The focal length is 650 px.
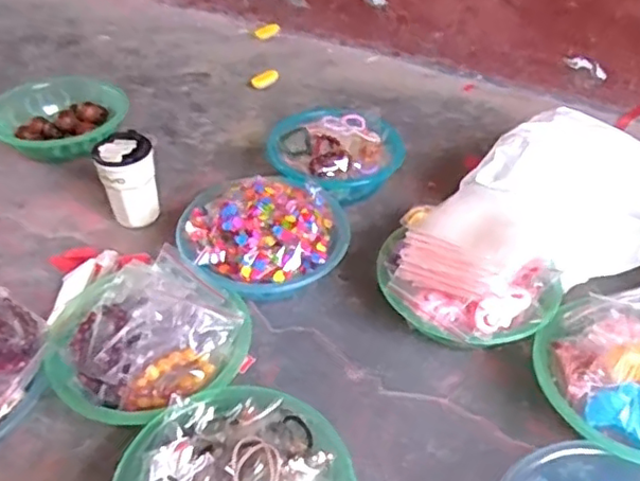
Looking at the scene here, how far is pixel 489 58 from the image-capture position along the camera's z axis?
140.9 centimetres

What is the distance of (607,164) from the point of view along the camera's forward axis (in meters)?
1.041

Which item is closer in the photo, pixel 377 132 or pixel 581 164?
pixel 581 164

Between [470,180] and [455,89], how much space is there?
47.0cm

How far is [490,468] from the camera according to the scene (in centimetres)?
73.9

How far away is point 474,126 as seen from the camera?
1254 millimetres

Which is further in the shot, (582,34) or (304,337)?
(582,34)

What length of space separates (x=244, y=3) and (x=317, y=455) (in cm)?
123.0

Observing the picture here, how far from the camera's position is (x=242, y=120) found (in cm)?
125.5

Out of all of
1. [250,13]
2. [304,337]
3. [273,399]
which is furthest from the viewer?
[250,13]

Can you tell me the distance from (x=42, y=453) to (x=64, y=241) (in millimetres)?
354

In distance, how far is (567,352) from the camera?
2.548ft

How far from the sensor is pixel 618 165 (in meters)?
1.045

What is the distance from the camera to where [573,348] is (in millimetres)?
777

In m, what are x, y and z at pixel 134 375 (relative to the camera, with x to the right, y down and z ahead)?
(-0.215, 0.157, 0.754)

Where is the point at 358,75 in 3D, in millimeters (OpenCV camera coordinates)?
(87, -371, 1463)

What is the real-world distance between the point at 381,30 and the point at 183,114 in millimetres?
472

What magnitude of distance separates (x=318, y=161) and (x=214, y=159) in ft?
0.650

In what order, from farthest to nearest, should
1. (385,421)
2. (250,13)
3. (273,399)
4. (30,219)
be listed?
(250,13) > (30,219) > (385,421) > (273,399)

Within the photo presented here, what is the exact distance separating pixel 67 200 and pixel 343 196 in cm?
47.4

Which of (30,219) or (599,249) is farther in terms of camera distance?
(30,219)

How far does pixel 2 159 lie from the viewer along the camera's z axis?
3.890 ft

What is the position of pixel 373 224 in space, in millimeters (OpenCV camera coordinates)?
(91, -28, 1096)
